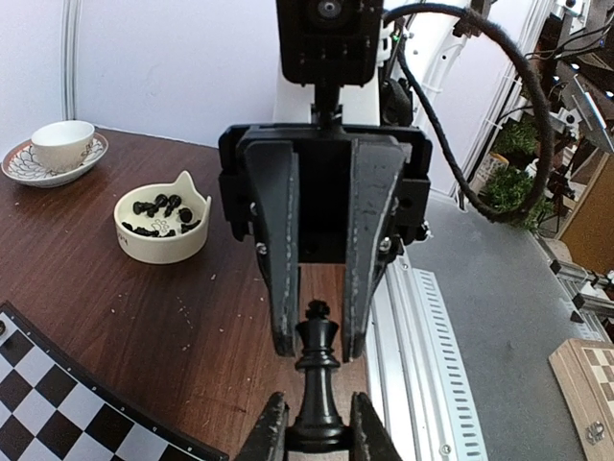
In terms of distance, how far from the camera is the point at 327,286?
0.405m

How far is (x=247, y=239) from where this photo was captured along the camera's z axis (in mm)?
440

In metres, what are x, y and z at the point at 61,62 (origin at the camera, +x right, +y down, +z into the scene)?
(-0.612, -0.426, 0.531)

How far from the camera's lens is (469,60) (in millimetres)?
566

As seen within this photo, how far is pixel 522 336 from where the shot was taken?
41.1 centimetres

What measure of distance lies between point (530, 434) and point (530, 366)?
0.373 feet

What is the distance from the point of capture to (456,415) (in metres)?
0.288

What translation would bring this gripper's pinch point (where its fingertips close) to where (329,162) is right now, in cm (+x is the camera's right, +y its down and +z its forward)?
(0.5, -8.6, 4.4)

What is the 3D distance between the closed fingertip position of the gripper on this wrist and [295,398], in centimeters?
20.5

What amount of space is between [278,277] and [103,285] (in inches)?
12.26

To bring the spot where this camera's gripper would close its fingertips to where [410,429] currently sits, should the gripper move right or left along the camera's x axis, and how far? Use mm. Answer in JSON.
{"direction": "right", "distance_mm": 91}

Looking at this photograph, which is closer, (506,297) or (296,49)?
(296,49)

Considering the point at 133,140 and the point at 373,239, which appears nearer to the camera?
the point at 373,239

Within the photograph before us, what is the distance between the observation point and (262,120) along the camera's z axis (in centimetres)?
66.8

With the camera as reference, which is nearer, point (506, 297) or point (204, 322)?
point (204, 322)

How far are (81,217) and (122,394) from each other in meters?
0.279

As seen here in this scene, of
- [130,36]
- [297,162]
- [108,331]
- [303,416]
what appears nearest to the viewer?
[303,416]

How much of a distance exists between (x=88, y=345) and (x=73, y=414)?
8.1cm

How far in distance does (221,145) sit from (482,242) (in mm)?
614

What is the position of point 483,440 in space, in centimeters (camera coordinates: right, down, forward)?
(17.7, 21.2, 26.5)

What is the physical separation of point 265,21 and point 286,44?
0.576 metres

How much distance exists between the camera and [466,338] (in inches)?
15.08

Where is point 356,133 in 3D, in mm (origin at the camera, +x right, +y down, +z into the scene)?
(19, -49, 143)

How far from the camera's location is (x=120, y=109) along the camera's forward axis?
0.648 metres

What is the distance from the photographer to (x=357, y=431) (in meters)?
0.072

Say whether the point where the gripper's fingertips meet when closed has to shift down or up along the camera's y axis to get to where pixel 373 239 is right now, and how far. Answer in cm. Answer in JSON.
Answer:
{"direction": "up", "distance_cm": 5.3}

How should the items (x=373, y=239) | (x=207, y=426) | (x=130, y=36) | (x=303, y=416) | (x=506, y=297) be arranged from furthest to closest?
1. (x=130, y=36)
2. (x=506, y=297)
3. (x=207, y=426)
4. (x=373, y=239)
5. (x=303, y=416)
